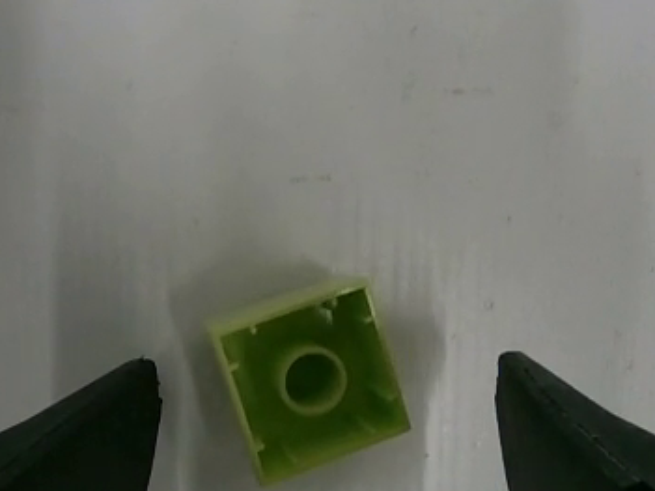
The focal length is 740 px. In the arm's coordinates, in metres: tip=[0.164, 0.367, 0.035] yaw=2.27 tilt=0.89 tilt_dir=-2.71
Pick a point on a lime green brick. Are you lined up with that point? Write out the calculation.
Lime green brick: at (305, 357)
Going straight down, the gripper lands at: (327, 373)
Offset right in the image ~ -0.004 m
Offset up in the image ~ 0.003 m
Image right, in the arm's axes = (cos(yaw), sin(yaw)) = (cos(2.27), sin(2.27)) = (-0.644, 0.765)
Image up, in the arm's axes = (-sin(yaw), cos(yaw)) = (-0.765, -0.644)
Move = offset right * image right + offset up * image up = -0.004 * (-0.644, 0.765) + 0.003 * (-0.765, -0.644) = (0.000, -0.005) m
Target = tip + move = (0.164, 0.367) + (0.000, -0.005) = (0.164, 0.362) m
Length of the move = sqrt(0.000**2 + (-0.005)**2) = 0.005 m
Lined up (within 0.02 m)? 0.005 < 0.02, so yes
